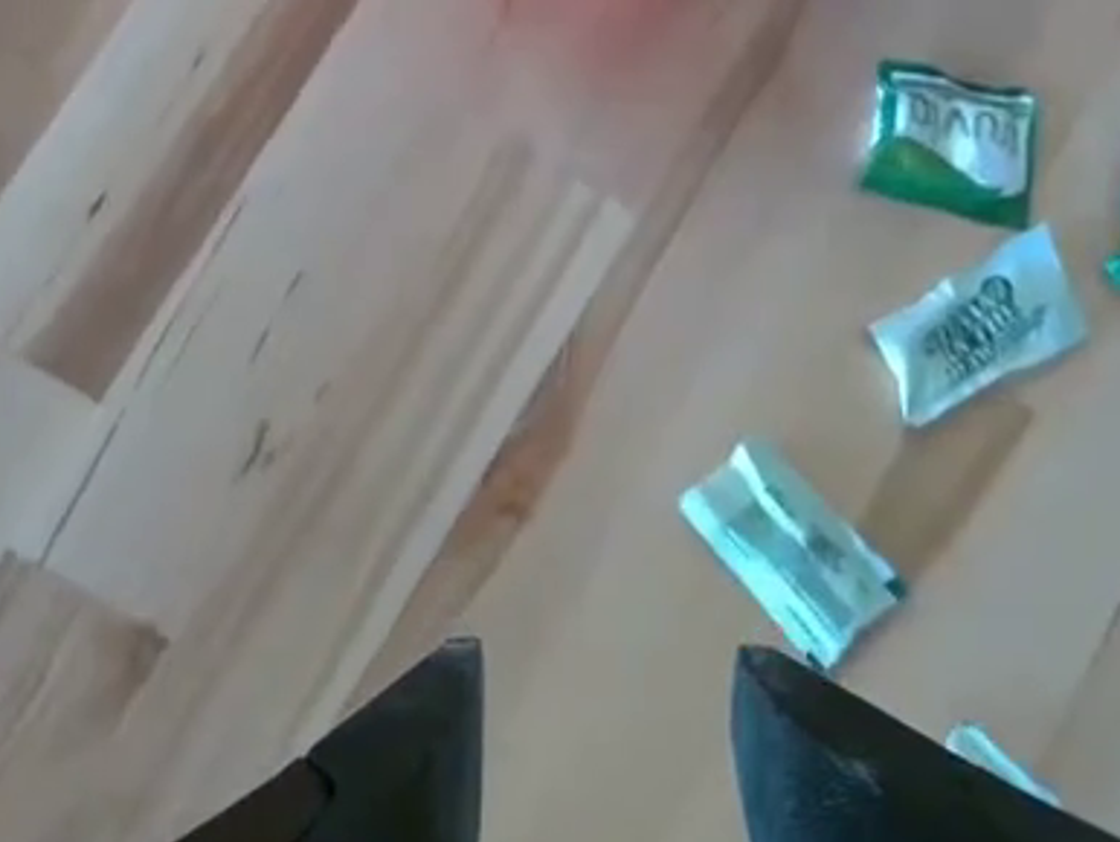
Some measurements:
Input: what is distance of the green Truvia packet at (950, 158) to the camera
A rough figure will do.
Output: About 25 centimeters from the camera.
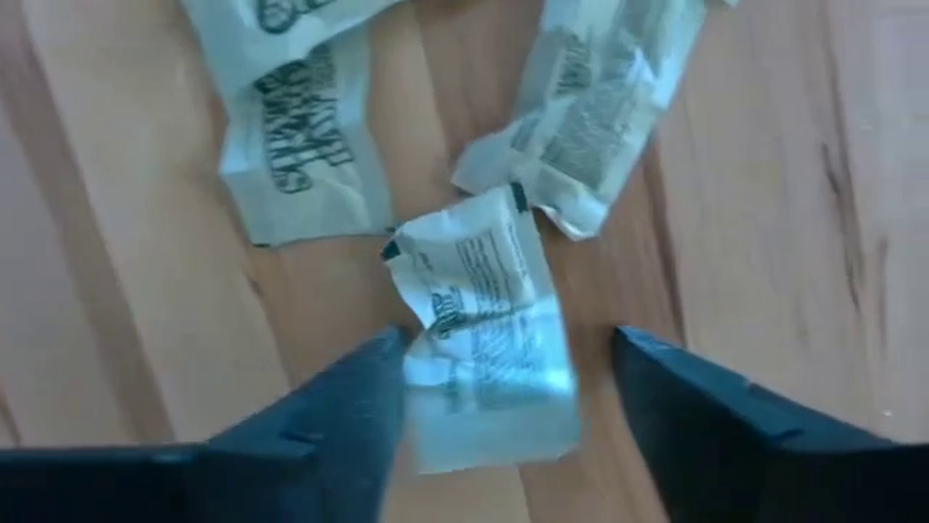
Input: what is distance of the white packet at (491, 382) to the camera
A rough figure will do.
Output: About 10 centimeters from the camera.
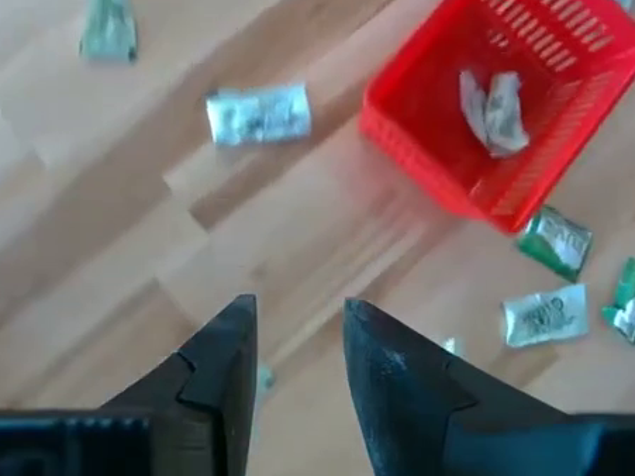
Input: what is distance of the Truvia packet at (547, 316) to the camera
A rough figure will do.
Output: About 30 centimeters from the camera.
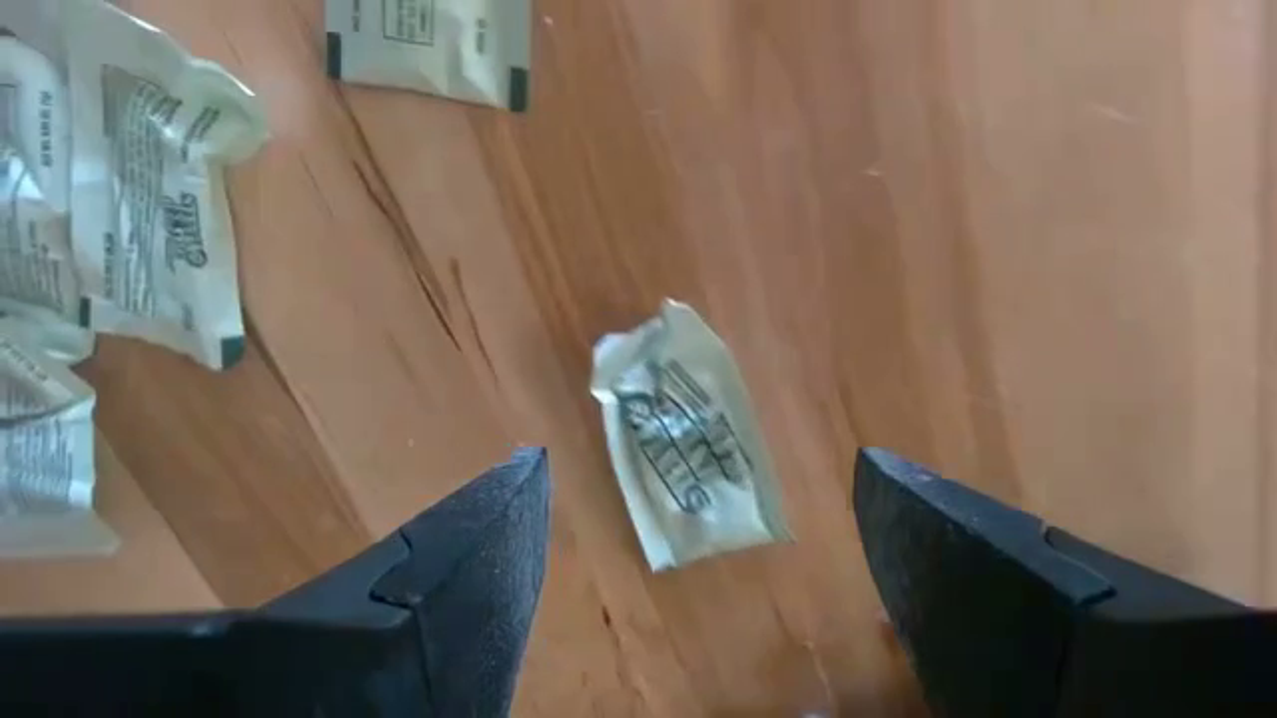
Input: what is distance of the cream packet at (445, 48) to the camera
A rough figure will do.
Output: About 11 centimeters from the camera.
